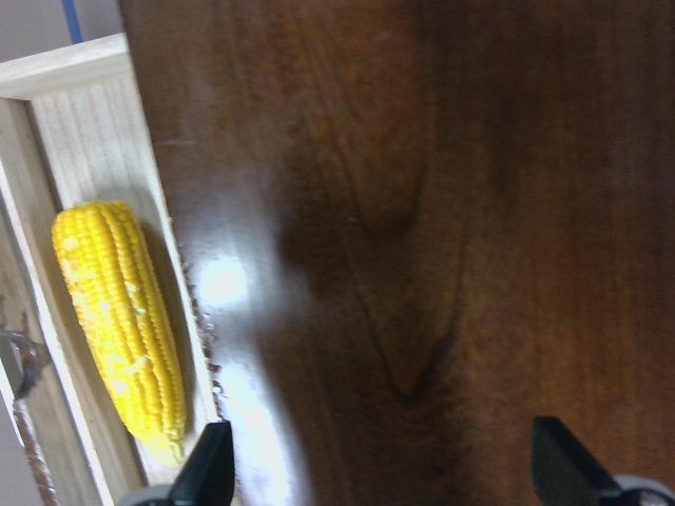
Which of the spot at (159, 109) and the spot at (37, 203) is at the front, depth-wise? The spot at (159, 109).
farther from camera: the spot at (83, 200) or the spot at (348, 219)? The spot at (83, 200).
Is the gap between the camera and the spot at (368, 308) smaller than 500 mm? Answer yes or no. Yes.
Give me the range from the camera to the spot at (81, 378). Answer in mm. 330 mm.
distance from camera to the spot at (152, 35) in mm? 227 mm.
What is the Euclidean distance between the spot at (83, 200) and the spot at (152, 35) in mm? 148 mm.
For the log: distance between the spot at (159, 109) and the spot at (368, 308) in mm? 140 mm.
